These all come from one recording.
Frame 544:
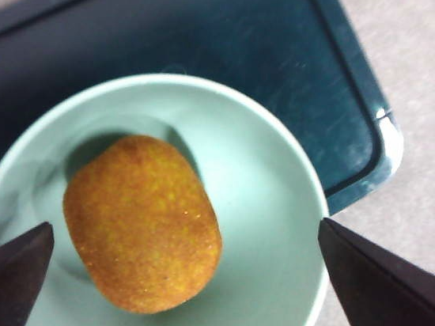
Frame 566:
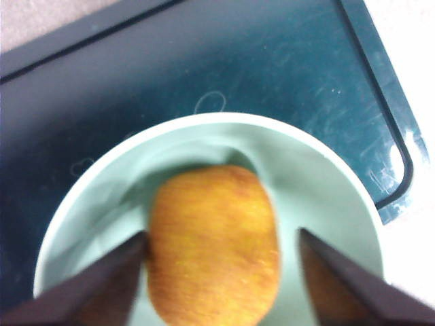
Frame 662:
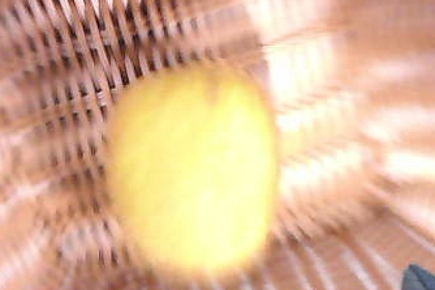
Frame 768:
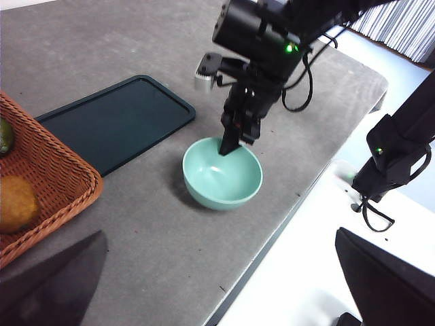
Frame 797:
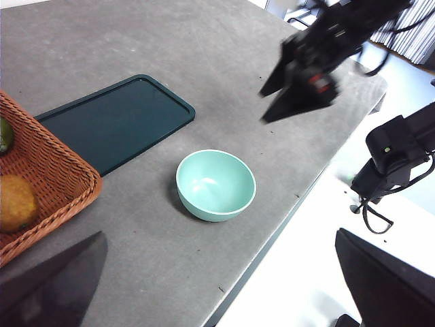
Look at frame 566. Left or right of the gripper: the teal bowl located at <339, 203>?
Right.
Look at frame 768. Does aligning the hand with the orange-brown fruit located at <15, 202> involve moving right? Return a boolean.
False
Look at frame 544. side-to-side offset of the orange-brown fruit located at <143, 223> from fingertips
1.8 centimetres left.
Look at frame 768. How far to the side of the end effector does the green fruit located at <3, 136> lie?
30.0 centimetres left.
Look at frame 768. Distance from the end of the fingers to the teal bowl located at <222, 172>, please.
Around 37.8 centimetres.
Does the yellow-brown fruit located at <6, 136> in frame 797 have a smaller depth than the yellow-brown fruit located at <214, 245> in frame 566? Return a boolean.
False
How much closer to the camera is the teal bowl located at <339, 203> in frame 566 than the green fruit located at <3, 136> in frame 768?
29.6 centimetres.
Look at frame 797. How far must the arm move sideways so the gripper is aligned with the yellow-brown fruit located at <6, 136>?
29.9 centimetres left.
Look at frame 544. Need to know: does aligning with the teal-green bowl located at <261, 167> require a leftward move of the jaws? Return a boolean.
False
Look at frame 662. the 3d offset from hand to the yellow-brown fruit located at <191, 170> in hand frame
0.4 centimetres left / 0.1 centimetres up / 5.9 centimetres forward.
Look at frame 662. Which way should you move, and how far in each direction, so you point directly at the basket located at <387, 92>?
6.2 centimetres right / 1.7 centimetres up.
